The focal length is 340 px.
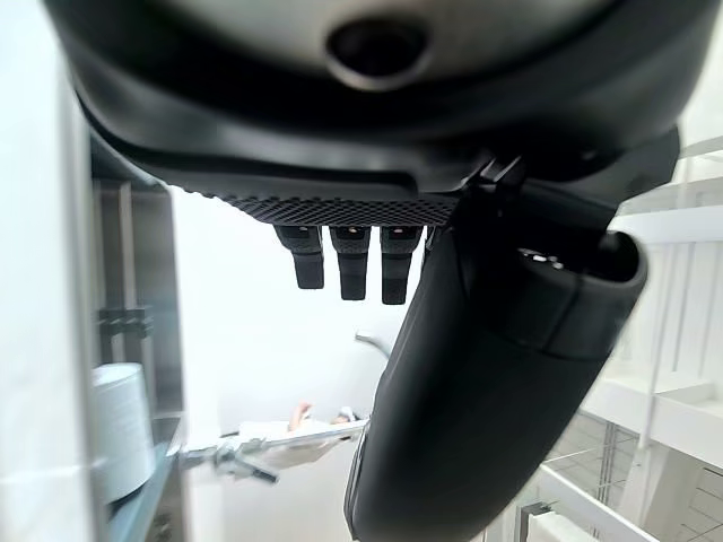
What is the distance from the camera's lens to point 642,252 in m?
0.061

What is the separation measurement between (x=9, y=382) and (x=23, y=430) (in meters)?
0.028

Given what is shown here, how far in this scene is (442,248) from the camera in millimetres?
66

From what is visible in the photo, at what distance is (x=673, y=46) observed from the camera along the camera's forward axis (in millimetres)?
41

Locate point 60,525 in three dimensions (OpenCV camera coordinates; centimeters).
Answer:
(-18.3, 13.9, 19.4)

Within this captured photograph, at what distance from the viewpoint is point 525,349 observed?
61 millimetres

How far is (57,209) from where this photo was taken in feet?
0.611

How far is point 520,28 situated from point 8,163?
9.51 inches

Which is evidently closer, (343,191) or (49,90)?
(343,191)

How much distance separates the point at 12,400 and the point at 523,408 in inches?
9.57

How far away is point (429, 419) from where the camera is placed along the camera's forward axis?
0.239 ft

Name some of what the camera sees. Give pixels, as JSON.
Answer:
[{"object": "cup", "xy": [120, 429]}]

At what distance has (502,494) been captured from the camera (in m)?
0.080

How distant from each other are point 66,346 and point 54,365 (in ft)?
0.037

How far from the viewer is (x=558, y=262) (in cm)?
6.0

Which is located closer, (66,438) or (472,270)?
(472,270)

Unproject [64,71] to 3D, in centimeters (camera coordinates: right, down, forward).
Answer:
(-17.1, -11.7, 18.4)

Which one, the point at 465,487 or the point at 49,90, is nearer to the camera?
the point at 465,487
